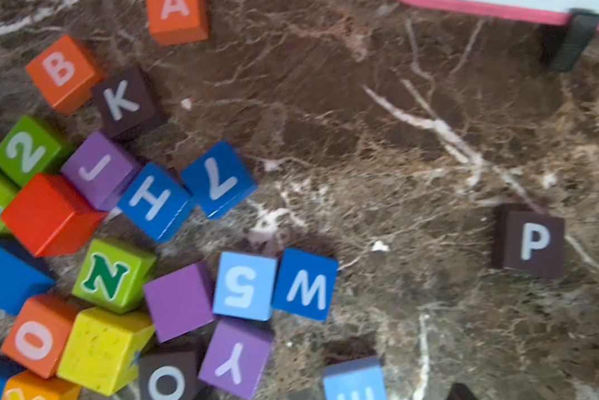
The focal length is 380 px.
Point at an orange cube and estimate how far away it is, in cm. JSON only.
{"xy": [65, 72], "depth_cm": 21.1}
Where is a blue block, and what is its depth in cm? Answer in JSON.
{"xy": [356, 398], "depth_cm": 18.9}
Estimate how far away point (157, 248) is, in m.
0.215
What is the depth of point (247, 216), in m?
0.215
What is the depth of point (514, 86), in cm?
21.8
